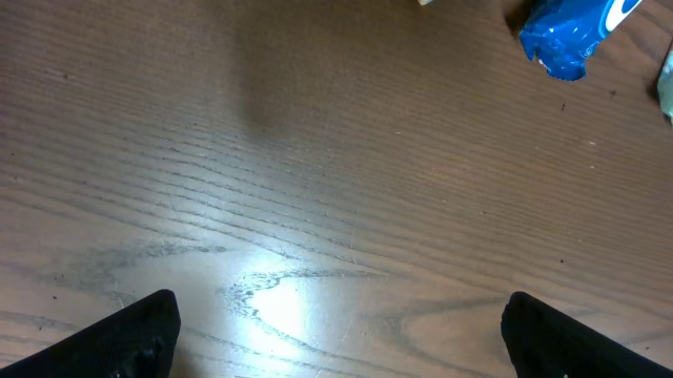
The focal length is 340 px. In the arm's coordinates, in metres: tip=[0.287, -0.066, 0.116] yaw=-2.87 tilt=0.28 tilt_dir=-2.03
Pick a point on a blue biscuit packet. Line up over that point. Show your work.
Blue biscuit packet: pixel (569, 25)
Going straight down, the gripper lands at: (299, 193)
Gap right in the picture ≈ 0.144 m
Gap up in the picture ≈ 0.099 m
Picture right, in the arm's axes = (cos(yaw), sin(yaw)) = (cos(-2.87), sin(-2.87)) = (-0.963, -0.268)
Picture up, in the arm's axes = (-sin(yaw), cos(yaw)) = (0.268, -0.963)
Move = gap right × picture right + gap up × picture up = 0.144 × (-0.963, -0.268) + 0.099 × (0.268, -0.963) = (-0.112, -0.134) m
New position = tip + move = (0.287, -0.066) + (-0.112, -0.134) = (0.175, -0.200) m
Length of the move = √((-0.112)² + (-0.134)²) = 0.175 m
Lined up before moving (within 0.02 m)? 0.175 ≥ 0.02, so no
